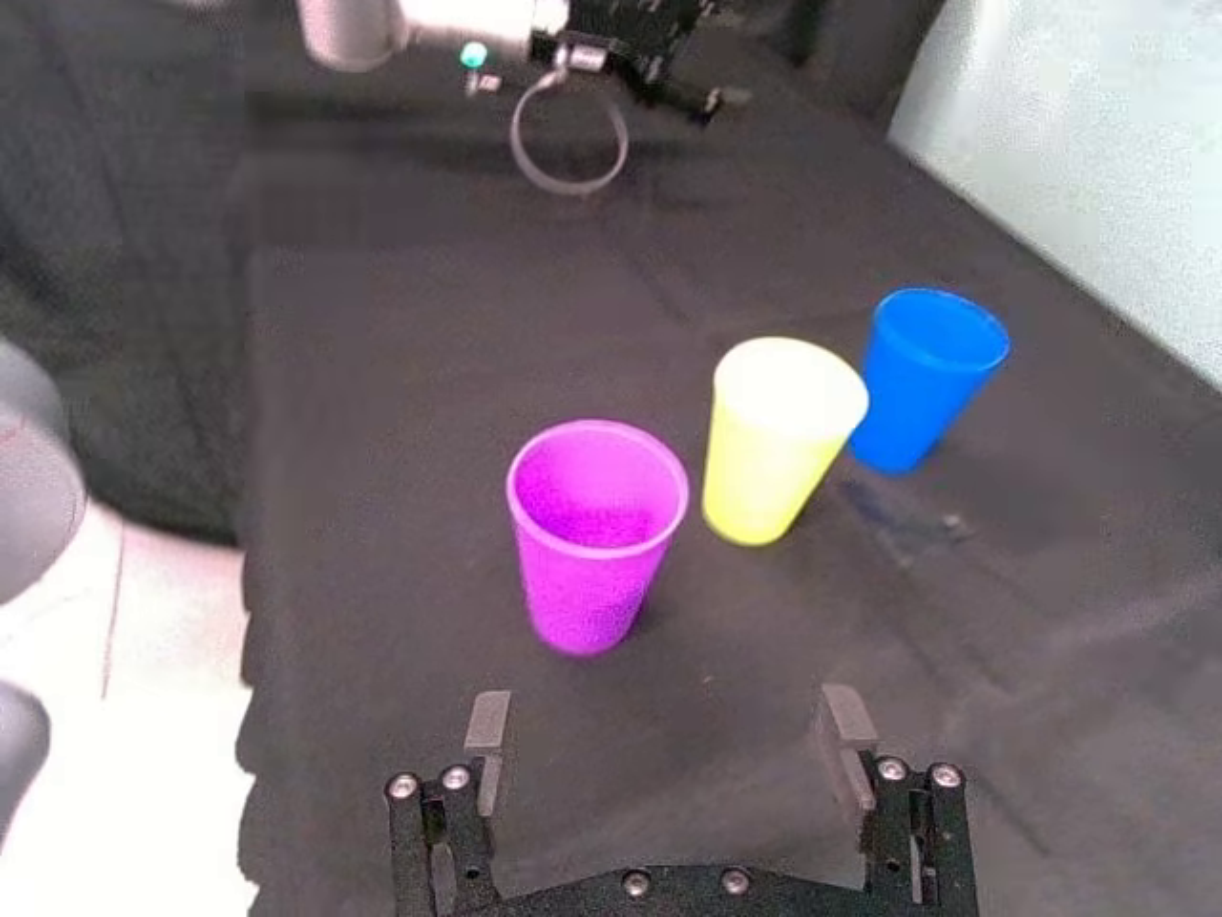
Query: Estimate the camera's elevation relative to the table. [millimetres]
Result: approx. 280 millimetres
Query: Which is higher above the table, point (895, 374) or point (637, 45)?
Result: point (637, 45)
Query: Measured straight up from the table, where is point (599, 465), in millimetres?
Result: approx. 65 millimetres
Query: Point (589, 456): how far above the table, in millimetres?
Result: approx. 70 millimetres
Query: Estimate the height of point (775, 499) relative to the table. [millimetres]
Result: approx. 39 millimetres
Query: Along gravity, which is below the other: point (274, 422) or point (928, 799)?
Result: point (274, 422)
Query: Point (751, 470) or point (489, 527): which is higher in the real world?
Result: point (751, 470)
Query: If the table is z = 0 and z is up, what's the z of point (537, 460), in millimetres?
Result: approx. 76 millimetres
